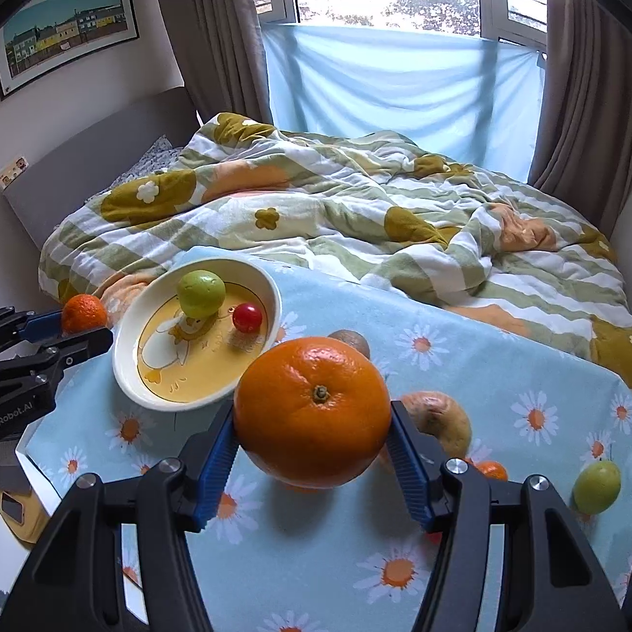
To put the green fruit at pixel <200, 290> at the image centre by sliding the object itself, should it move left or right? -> Right.
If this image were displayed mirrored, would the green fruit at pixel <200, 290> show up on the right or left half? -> Right.
